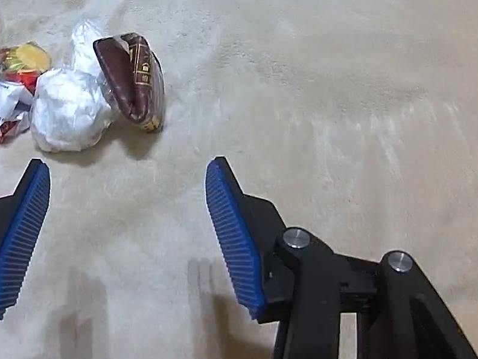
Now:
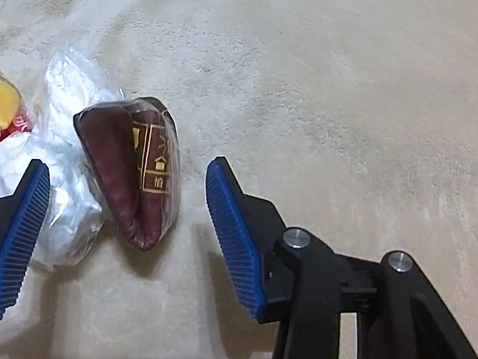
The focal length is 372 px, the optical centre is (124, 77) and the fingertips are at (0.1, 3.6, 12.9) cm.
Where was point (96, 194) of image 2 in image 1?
[107, 97]
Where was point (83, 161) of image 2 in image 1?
[98, 80]
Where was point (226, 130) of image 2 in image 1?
[197, 70]
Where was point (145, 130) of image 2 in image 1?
[136, 48]
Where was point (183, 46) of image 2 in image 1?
[168, 21]
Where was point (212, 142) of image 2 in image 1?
[187, 78]
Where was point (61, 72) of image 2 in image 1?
[82, 33]
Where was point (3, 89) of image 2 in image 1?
[39, 52]
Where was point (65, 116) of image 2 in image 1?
[85, 56]
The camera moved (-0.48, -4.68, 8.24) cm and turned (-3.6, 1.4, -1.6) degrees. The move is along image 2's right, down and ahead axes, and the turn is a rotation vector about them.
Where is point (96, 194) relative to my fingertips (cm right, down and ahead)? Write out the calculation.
Same point in image 1: (107, 97)
Lens distortion: small
Corrected for the turn = (107, 97) rotated by (3.6, -1.4, 1.6) degrees = (98, 73)
Shift in y = 73 - 194 = -121 px
Pixels from centre = 73 - 77 = -4 px
Depth = (focal length * move down - pixels from centre * move ahead) / shift = (372 * (-4.68) - (-4) * 8.24) / (-121) = (-1740.96 - (-32.96)) / (-121) = -1708 / (-121) = 14.1 cm
Right of the camera ≈ -1.1 cm
Down from the camera ≈ 4.6 cm
Offset = (right, down, depth) - fingertips = (-1.1, 4.6, 14.1) - (0.1, 3.6, 12.9) = (-1.2, 1.0, 1.2) cm
Is that point where the fingertips would close? maybe
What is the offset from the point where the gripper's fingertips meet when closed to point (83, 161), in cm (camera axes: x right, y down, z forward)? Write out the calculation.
Same point in image 1: (98, 80)
Lens distortion: small
Corrected for the turn = (98, 80) rotated by (3.6, -1.4, 1.6) degrees = (89, 56)
Shift in y = 56 - 161 = -105 px
Pixels from centre = 56 - 77 = -21 px
Depth = (focal length * move down - pixels from centre * move ahead) / shift = (372 * (-4.68) - (-21) * 8.24) / (-105) = (-1740.96 - (-173.04)) / (-105) = -1567.92 / (-105) = 14.9 cm
Right of the camera = (x - centre x) * depth / focal length = (83 - 124) * 14.9 / 372 = -1.6 cm
Down from the camera = (y - centre y) * depth / focal length = (161 - 77) * 14.9 / 372 = 3.4 cm
Offset = (right, down, depth) - fingertips = (-1.6, 3.4, 14.9) - (0.1, 3.6, 12.9) = (-1.7, -0.2, 2.0) cm
Is that point where the fingertips would close? no
